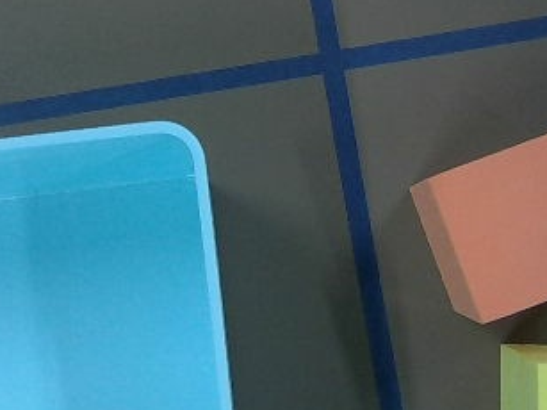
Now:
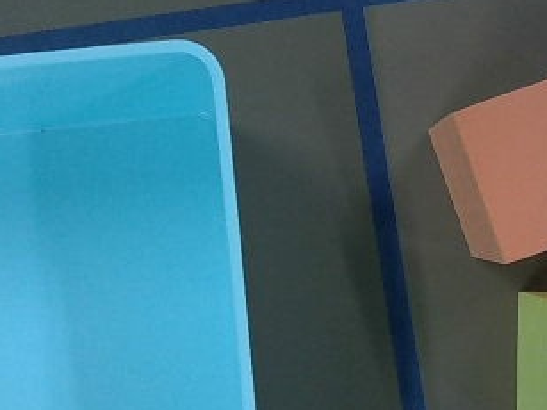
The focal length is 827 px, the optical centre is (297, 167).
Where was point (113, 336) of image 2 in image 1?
[105, 394]
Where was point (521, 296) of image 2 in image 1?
[503, 349]
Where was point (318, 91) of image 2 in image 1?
[301, 153]
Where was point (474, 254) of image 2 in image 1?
[456, 309]
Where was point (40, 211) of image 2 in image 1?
[34, 273]
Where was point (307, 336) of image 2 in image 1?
[294, 391]
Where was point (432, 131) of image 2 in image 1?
[412, 190]
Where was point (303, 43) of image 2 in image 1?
[287, 106]
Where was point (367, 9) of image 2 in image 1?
[348, 72]
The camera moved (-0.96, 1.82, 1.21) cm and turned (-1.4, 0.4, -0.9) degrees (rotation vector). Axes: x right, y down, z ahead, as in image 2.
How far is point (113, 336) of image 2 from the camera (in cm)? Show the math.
Same point in image 1: (105, 394)
Lens distortion: small
Corrected for the turn = (105, 394) rotated by (1.4, -0.4, 0.9) degrees = (97, 370)
Disparity in y = 370 - 336 = 34 px
Pixels from centre = 370 - 167 = 203 px
Depth = (focal length · move down - pixels from centre · move ahead) / disparity = (827 · 1.82 - 203 · 1.21) / 34 = (1505.14 - 245.63) / 34 = 1259.51 / 34 = 37.0 cm
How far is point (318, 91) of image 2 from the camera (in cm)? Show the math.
Same point in image 1: (301, 153)
Lens distortion: small
Corrected for the turn = (301, 153) rotated by (1.4, -0.4, 0.9) degrees = (296, 133)
Disparity in y = 133 - 91 = 42 px
Pixels from centre = 133 - 167 = -34 px
Depth = (focal length · move down - pixels from centre · move ahead) / disparity = (827 · 1.82 - (-34) · 1.21) / 42 = (1505.14 - (-41.14)) / 42 = 1546.28 / 42 = 36.8 cm
